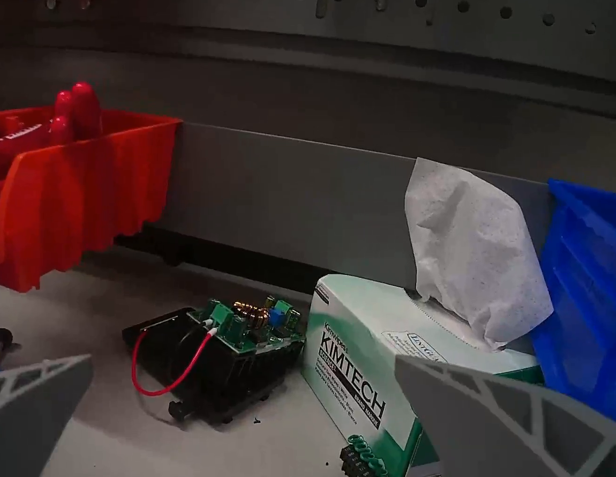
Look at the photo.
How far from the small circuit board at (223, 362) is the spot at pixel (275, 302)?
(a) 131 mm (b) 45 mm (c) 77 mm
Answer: (c) 77 mm
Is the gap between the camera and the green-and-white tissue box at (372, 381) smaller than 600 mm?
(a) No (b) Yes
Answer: (b) Yes
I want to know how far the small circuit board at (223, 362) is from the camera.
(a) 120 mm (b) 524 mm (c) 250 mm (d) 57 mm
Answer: (c) 250 mm
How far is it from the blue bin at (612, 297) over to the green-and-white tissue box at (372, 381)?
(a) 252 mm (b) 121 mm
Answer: (b) 121 mm
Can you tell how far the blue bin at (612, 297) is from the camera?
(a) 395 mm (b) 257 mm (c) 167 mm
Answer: (c) 167 mm
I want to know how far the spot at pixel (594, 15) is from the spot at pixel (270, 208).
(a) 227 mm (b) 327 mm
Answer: (a) 227 mm
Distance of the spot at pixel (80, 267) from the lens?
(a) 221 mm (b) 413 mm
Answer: (b) 413 mm
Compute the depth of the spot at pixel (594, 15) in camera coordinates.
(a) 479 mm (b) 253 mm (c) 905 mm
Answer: (b) 253 mm
